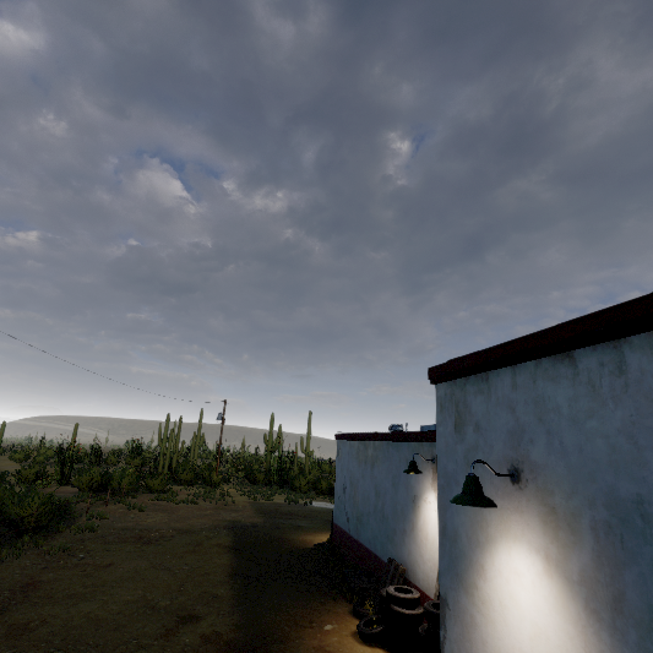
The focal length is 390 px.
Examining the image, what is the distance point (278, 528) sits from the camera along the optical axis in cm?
1800

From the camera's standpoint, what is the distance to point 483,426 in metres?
4.91

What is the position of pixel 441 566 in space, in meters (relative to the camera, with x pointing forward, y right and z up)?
(5.34, 1.55, -3.30)

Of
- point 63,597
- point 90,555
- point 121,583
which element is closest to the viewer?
point 63,597

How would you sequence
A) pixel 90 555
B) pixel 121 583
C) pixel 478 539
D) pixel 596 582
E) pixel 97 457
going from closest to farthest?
pixel 596 582, pixel 478 539, pixel 121 583, pixel 90 555, pixel 97 457

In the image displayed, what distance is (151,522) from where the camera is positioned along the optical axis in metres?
18.1

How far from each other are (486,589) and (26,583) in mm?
11419

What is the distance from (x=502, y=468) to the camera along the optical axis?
14.7 feet

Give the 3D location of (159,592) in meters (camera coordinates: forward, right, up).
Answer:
(9.36, -4.17, -6.66)

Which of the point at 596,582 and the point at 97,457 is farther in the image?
the point at 97,457

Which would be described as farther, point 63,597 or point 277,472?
point 277,472

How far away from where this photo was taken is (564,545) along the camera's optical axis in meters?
3.60

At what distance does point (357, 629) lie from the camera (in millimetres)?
8024

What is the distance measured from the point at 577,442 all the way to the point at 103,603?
33.5ft

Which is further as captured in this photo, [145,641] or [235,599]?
[235,599]

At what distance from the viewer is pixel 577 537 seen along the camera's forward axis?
11.4 ft

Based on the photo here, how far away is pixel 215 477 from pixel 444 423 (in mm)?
33195

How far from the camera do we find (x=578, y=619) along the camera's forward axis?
3.36m

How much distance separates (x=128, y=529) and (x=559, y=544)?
17850 millimetres

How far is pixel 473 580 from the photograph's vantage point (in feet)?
15.4

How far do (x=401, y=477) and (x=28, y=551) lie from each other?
12.8 metres

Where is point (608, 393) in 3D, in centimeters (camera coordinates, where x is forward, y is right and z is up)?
(341, 235, -59)

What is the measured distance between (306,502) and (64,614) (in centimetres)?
2218
